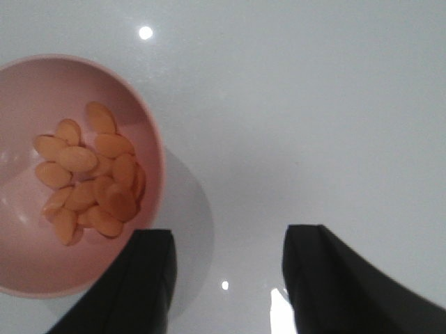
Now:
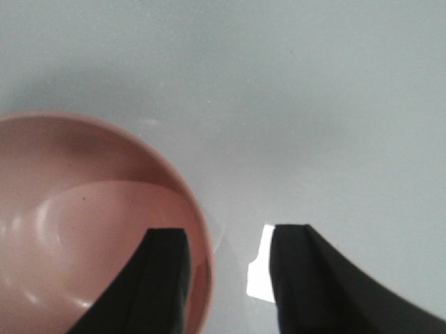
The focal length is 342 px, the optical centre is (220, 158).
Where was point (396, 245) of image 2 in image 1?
[342, 156]
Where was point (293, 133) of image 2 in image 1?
[242, 90]
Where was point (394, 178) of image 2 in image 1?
[324, 106]
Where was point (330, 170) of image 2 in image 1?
[276, 111]
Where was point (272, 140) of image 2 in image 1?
[228, 98]
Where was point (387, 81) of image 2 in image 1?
[299, 41]
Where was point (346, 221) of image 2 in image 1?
[298, 145]
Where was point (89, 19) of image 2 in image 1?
[84, 42]
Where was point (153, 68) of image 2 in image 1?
[133, 66]
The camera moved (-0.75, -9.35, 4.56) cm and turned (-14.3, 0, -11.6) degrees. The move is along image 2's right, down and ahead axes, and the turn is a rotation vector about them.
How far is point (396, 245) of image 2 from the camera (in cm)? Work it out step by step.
Same point in image 1: (342, 156)
Lens distortion: small
Without the rotation = (342, 156) rotated by (14.3, 0, 11.6) degrees = (352, 95)
Shift in y = 95 - 245 = -150 px
Pixels from centre = 95 - 158 = -63 px
Depth = (focal length * move down - pixels from centre * move ahead) / shift = (342 * (-9.35) - (-63) * 4.56) / (-150) = (-3197.7 - (-287.28)) / (-150) = -2910.42 / (-150) = 19.4 cm
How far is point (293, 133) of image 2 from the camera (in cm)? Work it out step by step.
Same point in image 1: (242, 90)
Lens distortion: small
Without the rotation = (242, 90) rotated by (14.3, 0, 11.6) degrees = (267, 2)
Shift in y = 2 - 133 = -131 px
Pixels from centre = 2 - 158 = -156 px
Depth = (focal length * move down - pixels from centre * move ahead) / shift = (342 * (-9.35) - (-156) * 4.56) / (-131) = (-3197.7 - (-711.36)) / (-131) = -2486.34 / (-131) = 19.0 cm
